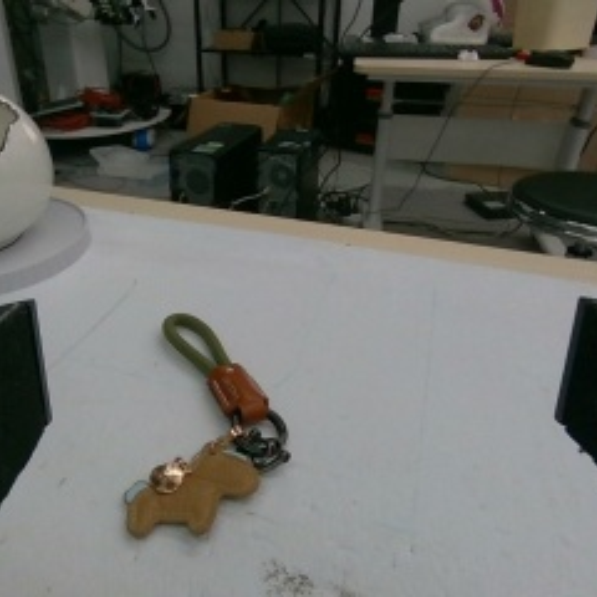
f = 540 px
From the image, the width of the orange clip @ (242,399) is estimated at 2.3cm.
